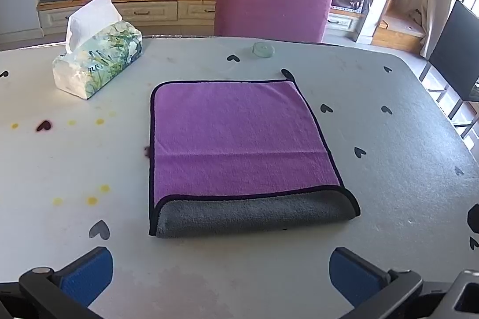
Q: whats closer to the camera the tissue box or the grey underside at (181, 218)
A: The grey underside
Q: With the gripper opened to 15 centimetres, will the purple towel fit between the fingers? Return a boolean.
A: False
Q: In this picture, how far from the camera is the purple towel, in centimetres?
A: 50.3 centimetres
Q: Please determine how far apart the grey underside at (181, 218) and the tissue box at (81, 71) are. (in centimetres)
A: 31.0 centimetres
